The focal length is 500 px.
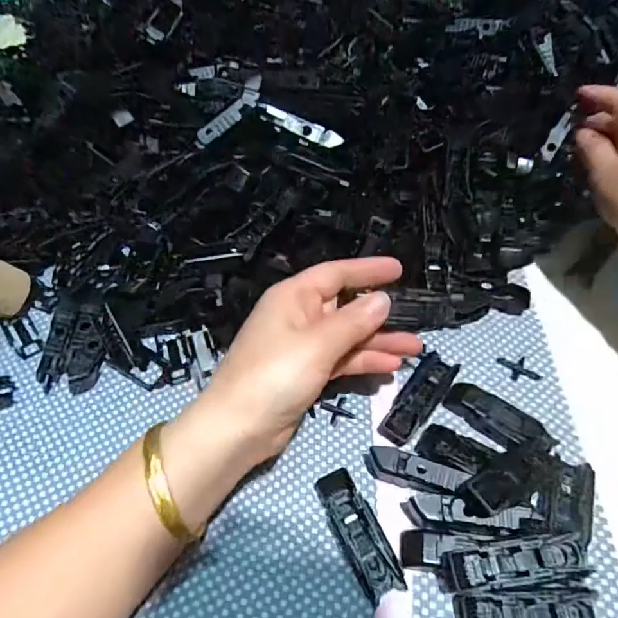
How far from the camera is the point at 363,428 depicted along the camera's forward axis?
1.015 feet

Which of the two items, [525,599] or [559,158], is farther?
[559,158]

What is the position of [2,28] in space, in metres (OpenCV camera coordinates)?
(-0.409, -0.374, 0.664)

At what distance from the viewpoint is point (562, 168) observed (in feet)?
1.365

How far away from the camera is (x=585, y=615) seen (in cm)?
24.2

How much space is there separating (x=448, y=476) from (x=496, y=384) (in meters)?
0.084

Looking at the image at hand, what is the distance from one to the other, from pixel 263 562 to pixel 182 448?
3.69 inches

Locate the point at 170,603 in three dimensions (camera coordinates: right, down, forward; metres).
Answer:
(-0.071, 0.150, 0.254)

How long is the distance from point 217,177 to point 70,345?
0.151 meters

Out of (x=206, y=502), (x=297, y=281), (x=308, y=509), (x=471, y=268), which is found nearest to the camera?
(x=206, y=502)

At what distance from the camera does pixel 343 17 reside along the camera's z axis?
1.284 ft

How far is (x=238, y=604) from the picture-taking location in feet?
0.832

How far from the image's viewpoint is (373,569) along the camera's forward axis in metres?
0.259

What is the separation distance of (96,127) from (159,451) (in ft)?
1.061

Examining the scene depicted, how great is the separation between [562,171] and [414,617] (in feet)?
1.161

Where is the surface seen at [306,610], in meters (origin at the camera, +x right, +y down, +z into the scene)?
(-0.001, 0.153, 0.252)

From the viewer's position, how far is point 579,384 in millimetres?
324

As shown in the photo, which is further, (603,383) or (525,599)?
(603,383)

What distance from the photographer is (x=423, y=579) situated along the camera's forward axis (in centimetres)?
25.8

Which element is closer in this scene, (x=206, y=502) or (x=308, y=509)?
(x=206, y=502)

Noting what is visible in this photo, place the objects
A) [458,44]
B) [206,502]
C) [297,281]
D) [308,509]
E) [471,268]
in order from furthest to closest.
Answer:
[458,44], [471,268], [308,509], [297,281], [206,502]

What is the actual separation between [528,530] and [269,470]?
143 millimetres

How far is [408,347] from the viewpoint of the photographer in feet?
0.917
